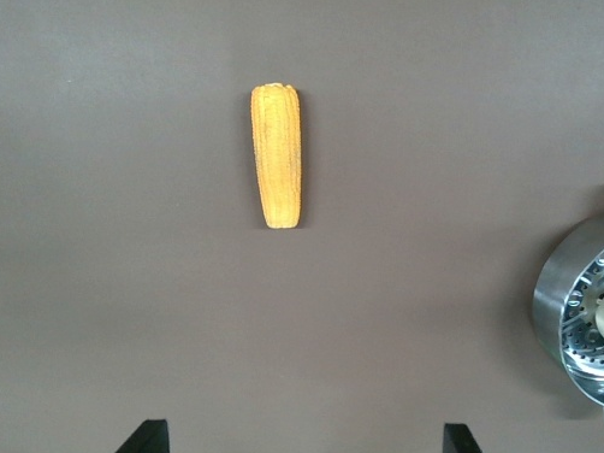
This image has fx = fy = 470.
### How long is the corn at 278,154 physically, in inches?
6.0 in

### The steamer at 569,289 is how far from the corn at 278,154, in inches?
13.6 in

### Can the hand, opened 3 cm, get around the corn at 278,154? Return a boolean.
false

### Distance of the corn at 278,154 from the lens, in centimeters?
49.3 cm

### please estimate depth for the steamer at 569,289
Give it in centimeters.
50.3 cm

